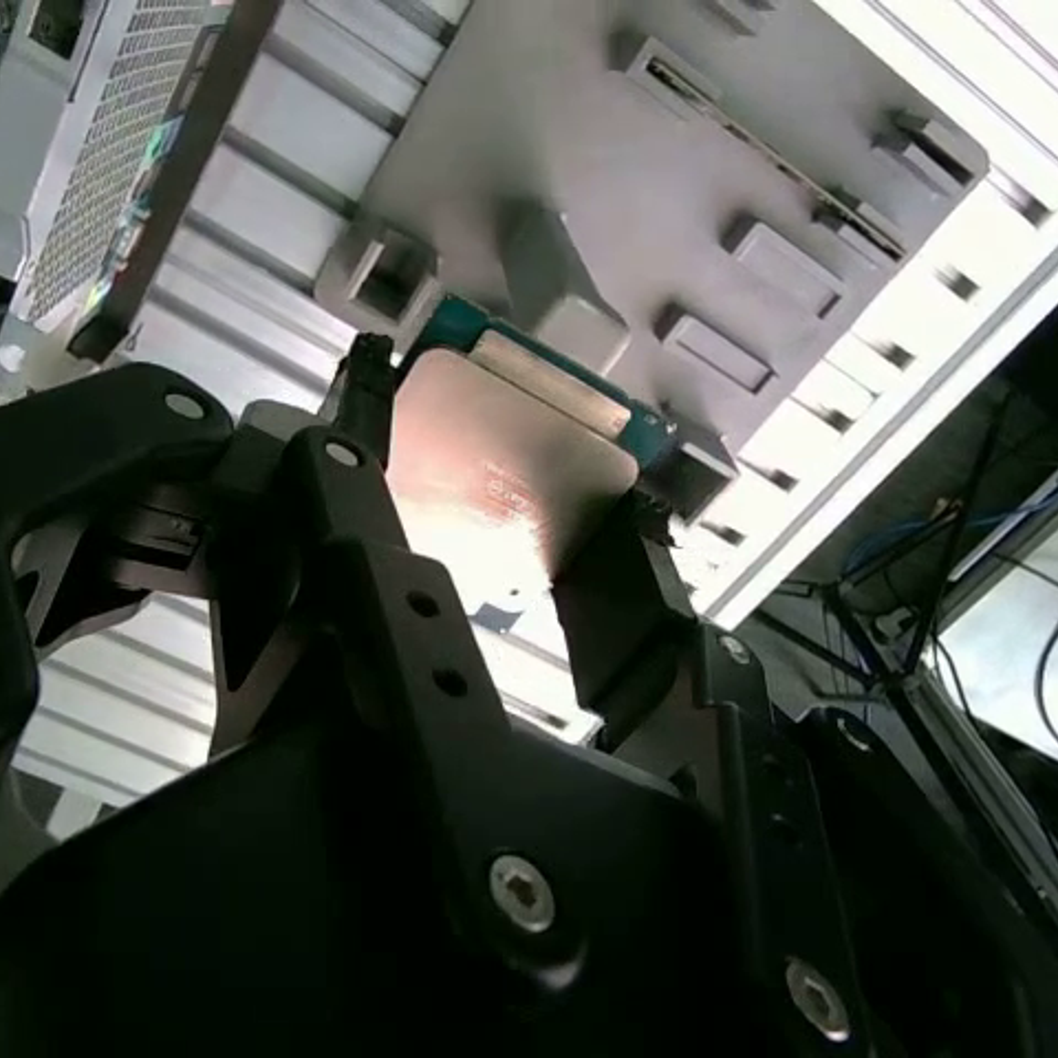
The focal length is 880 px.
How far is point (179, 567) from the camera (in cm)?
10.6
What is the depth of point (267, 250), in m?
0.391
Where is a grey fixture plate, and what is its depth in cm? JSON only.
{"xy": [532, 115], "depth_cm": 35.6}
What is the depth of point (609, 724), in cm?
12.9
